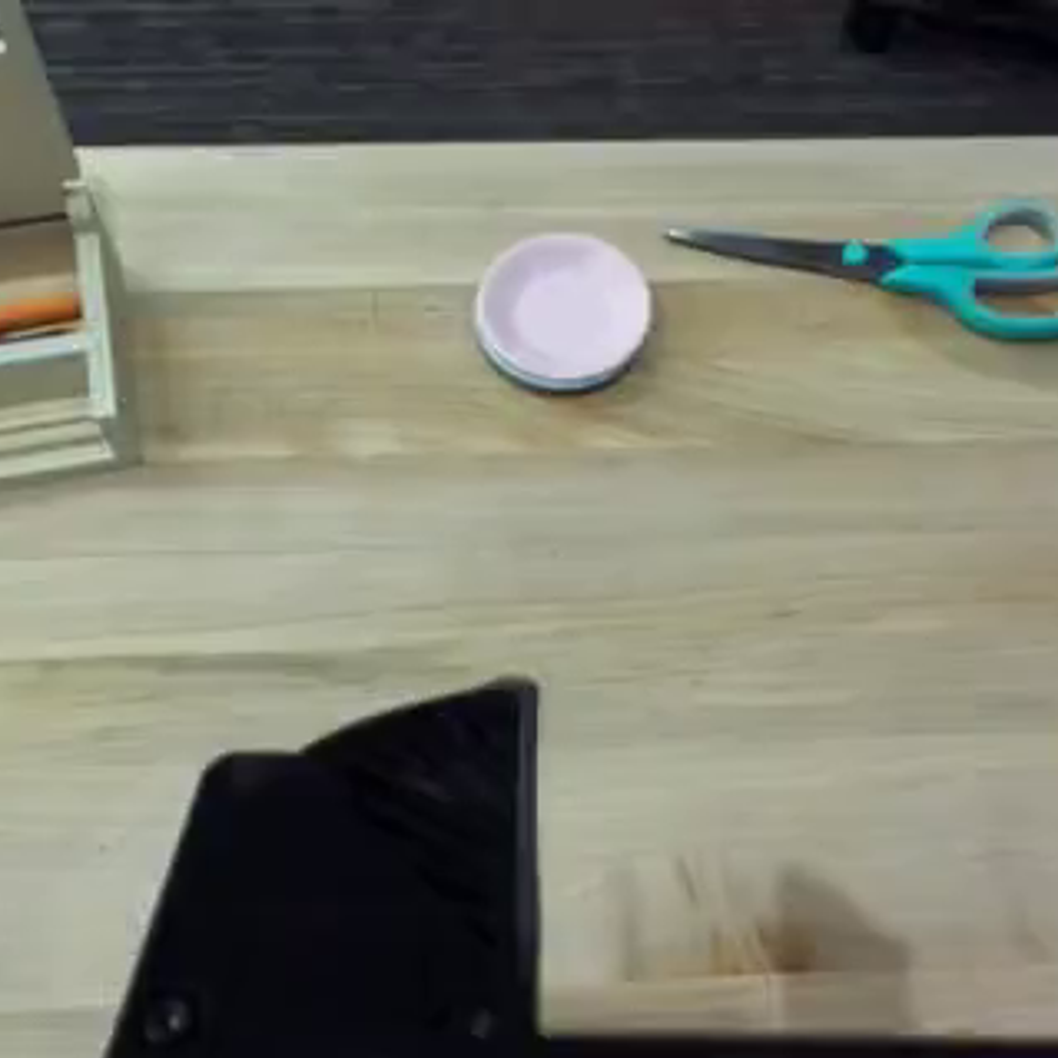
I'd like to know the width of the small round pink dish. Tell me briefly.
Maybe 8.1 centimeters.
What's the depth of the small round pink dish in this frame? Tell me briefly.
Looks like 56.9 centimeters.
